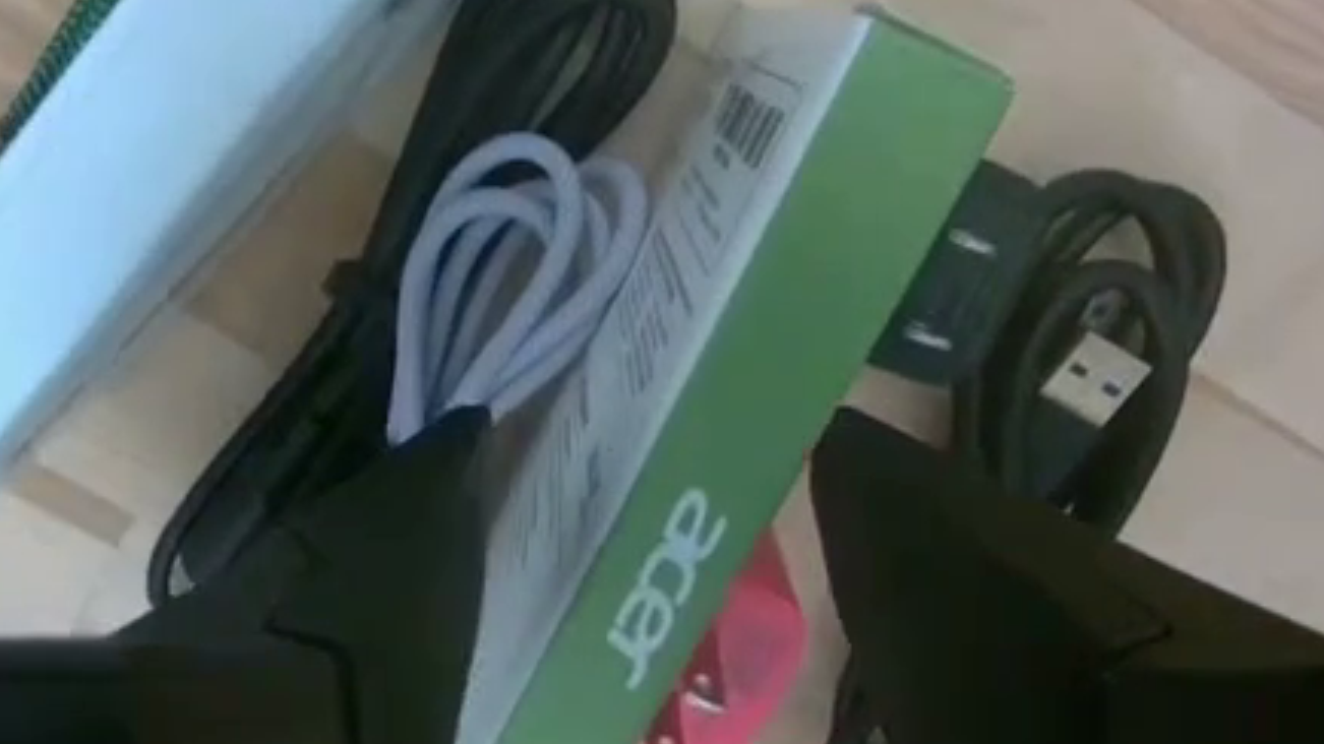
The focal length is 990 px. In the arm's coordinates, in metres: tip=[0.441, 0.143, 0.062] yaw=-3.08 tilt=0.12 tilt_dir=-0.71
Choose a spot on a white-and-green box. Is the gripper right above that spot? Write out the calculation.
White-and-green box: pixel (758, 361)
Going straight down, the gripper lands at: (659, 439)
Offset right in the picture ≈ 0.009 m
Offset up in the picture ≈ 0.014 m
Picture right, in the arm's axes = (cos(yaw), sin(yaw)) = (cos(-3.08), sin(-3.08)) = (-0.998, -0.062)
Picture up, in the arm's axes = (-sin(yaw), cos(yaw)) = (0.062, -0.998)
Move = offset right · picture right + offset up · picture up = 0.009 · (-0.998, -0.062) + 0.014 · (0.062, -0.998) = (-0.008, -0.015) m
Goal = tip + move = (0.441, 0.143) + (-0.008, -0.015) = (0.433, 0.128) m
Length of the move = √((-0.008)² + (-0.015)²) = 0.017 m
Lined up (within 0.02 m)? 0.017 < 0.02, so yes
